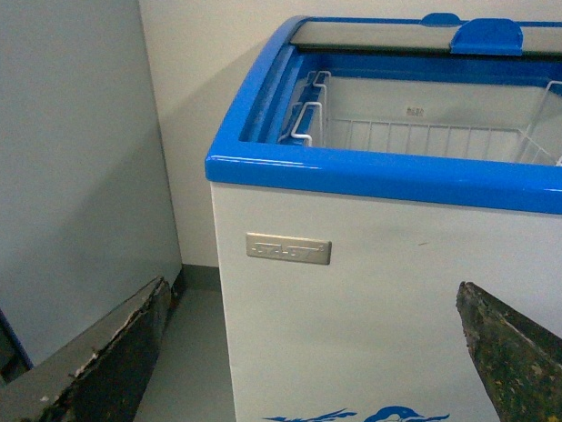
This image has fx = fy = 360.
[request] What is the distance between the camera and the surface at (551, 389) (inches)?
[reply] The depth is 2.7in.
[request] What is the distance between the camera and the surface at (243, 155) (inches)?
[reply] The depth is 11.0in.
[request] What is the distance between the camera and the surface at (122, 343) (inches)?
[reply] The depth is 2.9in.
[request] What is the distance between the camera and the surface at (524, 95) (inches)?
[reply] The depth is 27.4in.
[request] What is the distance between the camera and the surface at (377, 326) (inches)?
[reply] The depth is 13.3in.
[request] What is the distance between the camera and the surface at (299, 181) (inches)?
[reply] The depth is 10.8in.
